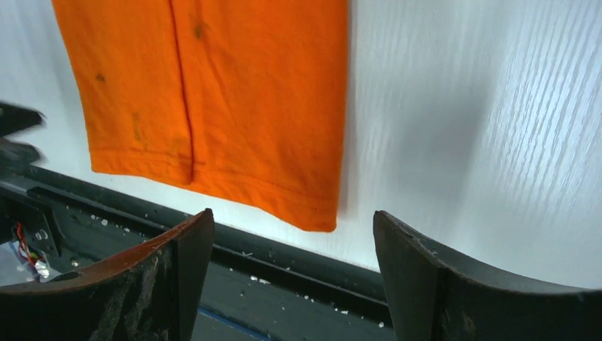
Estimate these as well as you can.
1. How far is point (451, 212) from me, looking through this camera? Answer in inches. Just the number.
6.2
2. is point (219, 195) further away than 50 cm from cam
no
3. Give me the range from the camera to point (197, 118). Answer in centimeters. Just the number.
20.5
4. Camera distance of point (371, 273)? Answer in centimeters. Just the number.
19.6
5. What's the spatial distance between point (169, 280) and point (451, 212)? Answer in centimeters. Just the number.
13.5
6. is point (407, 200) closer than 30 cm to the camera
yes
